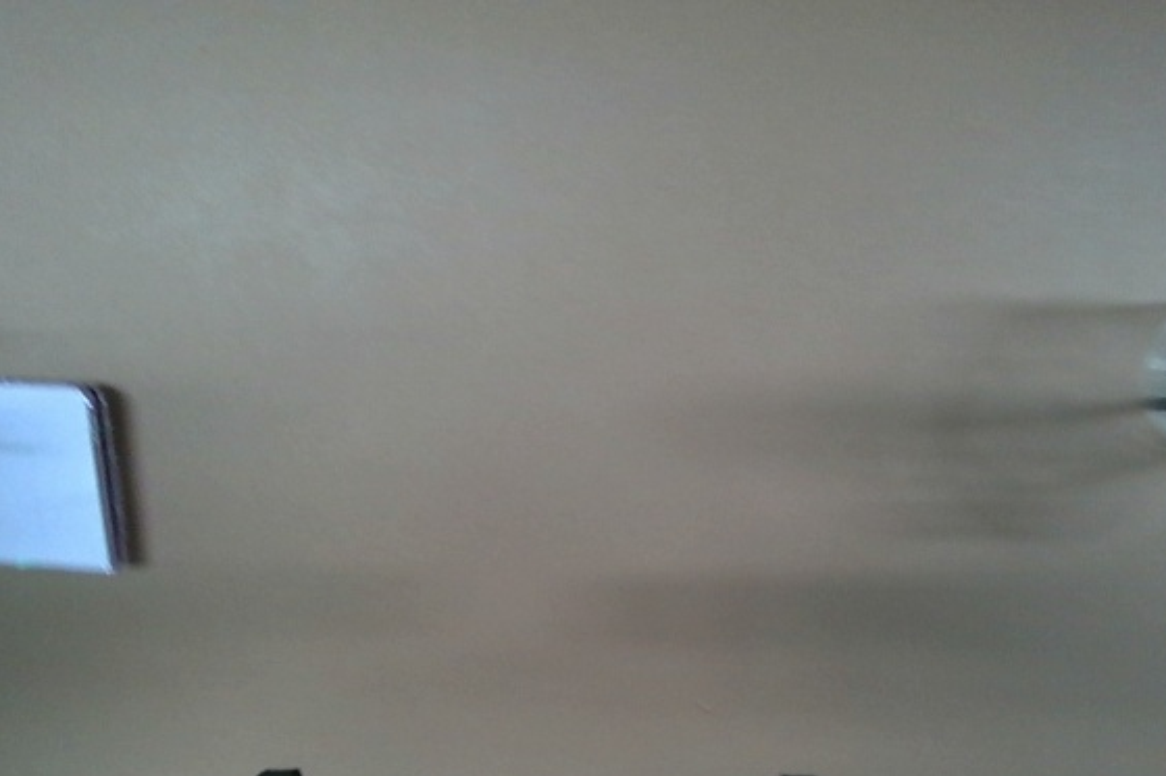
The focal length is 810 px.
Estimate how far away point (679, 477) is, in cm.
35.6
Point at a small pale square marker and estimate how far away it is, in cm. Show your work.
Position in the image: (26, 446)
Edges: (27, 383), (27, 566)
Size in the image = 566 - 383 = 183 px
Actual size ≈ 8.5 cm
Distance = focal length · actual size / size in the image = 810 · 8.5 / 183 = 37.6 cm
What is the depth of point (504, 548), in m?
0.369
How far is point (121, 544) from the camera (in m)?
0.373
